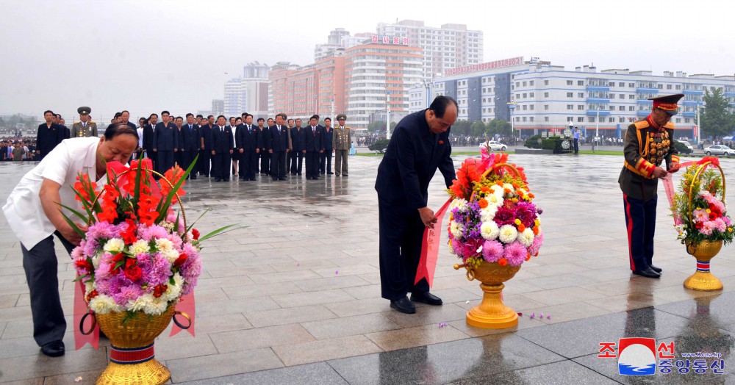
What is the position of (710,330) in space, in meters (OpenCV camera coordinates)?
(2.43, 0.98, 4.50)

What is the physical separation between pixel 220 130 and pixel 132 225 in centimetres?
1622

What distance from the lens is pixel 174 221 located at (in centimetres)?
364

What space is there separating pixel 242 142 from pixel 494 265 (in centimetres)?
1535

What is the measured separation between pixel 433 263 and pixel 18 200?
3.03 meters

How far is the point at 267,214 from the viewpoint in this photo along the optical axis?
1112 centimetres

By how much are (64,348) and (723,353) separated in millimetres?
4214

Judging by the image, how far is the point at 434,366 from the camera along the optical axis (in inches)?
152

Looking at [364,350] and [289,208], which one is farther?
[289,208]

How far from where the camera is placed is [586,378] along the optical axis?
3.65 meters

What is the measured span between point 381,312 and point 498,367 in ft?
4.59

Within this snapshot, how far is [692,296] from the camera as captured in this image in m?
5.50

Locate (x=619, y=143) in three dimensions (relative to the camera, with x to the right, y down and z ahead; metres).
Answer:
(30.40, -5.89, 76.56)

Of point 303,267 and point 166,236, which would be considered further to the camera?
point 303,267

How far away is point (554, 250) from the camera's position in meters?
7.71

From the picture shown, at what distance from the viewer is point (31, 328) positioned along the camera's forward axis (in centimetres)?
463

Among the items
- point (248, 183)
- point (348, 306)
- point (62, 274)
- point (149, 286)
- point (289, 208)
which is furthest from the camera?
point (248, 183)

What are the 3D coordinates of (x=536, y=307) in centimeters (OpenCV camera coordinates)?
(138, 94, 520)

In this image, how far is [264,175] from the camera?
21609 millimetres

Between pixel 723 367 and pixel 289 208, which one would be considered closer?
pixel 723 367

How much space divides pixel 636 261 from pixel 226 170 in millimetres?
14537

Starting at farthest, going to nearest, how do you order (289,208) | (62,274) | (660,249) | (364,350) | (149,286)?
(289,208) → (660,249) → (62,274) → (364,350) → (149,286)

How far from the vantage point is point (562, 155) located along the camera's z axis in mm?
38500
